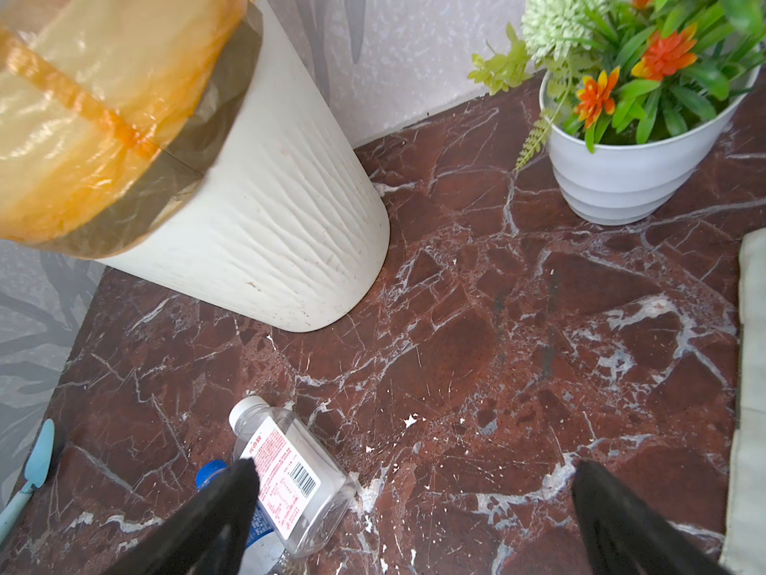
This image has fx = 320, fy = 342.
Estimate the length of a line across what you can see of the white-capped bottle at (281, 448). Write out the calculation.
Actual size ≈ 15.8 cm
Edges: (251, 395), (331, 535)
Apparent size = √((331 - 251)² + (535 - 395)²) = 161 px
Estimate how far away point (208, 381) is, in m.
0.44
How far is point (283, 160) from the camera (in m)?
0.24
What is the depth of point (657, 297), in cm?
27.5
